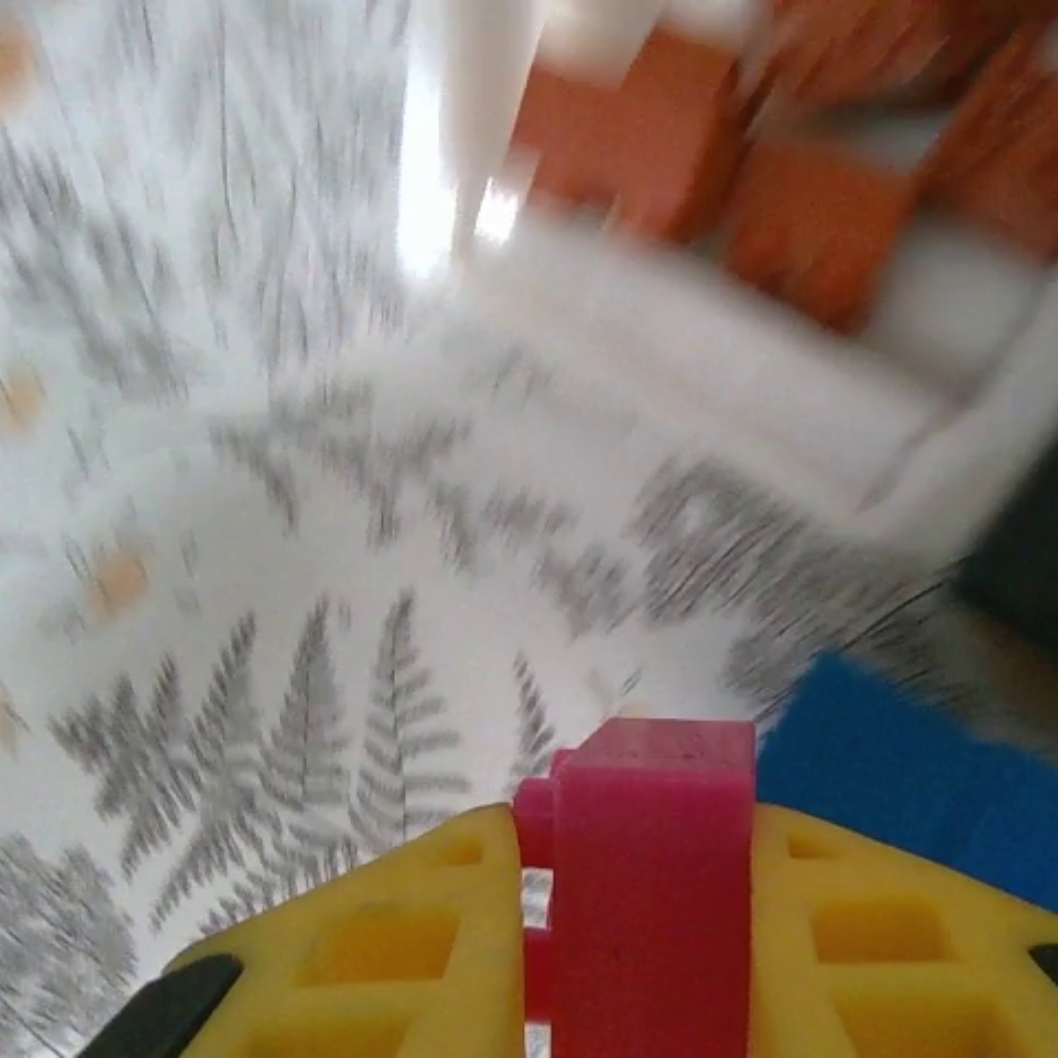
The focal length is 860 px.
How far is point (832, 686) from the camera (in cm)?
14.2
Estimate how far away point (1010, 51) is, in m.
0.172
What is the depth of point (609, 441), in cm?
19.0
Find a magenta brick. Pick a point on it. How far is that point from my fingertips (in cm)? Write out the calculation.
Where the fingertips would meet: at (632, 856), depth ~ 9.3 cm
Magenta brick: at (655, 818), depth ~ 7.9 cm
Forward = object depth - fingertip depth = 7.9 - 9.3 = -1.4 cm
Right of the fingertips ~ 0.2 cm
Down from the fingertips ~ -0.9 cm
Straight-line distance = sqrt(forward**2 + right**2 + down**2) = sqrt((-1.4)**2 + 0.2**2 + (-0.9)**2) = 1.7 cm
